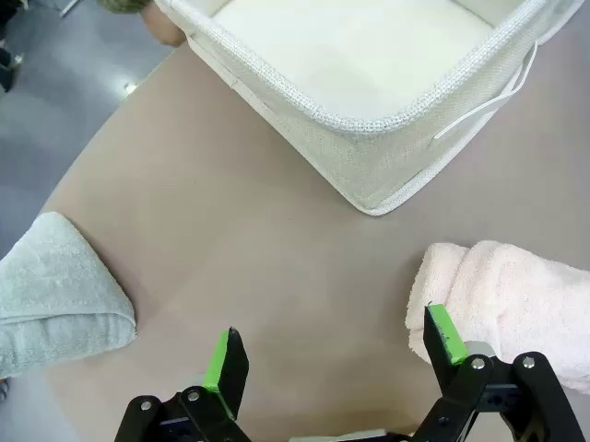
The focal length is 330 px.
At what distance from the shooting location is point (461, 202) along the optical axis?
0.748 feet

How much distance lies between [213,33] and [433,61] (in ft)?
0.635

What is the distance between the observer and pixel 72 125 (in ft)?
5.196

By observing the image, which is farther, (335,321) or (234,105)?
(234,105)

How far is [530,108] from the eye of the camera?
219 millimetres

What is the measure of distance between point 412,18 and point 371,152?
0.690 ft

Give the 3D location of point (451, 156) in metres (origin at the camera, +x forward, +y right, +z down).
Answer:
(0.228, 0.119, -0.051)

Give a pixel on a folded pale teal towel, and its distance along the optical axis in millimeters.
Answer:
[51, 295], 201 millimeters

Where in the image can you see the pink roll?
(516, 295)

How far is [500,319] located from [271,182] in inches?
7.54

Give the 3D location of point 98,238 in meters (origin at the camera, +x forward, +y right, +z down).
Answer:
(0.306, -0.201, 0.015)

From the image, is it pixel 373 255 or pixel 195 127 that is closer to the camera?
pixel 373 255

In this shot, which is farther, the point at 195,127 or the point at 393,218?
the point at 195,127

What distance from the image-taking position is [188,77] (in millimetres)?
299

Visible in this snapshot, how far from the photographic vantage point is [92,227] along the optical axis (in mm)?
310

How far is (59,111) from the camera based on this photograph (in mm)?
1645

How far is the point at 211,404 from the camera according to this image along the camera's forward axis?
8.5 cm

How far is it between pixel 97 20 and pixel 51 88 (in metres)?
0.566

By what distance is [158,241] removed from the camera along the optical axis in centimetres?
28.6
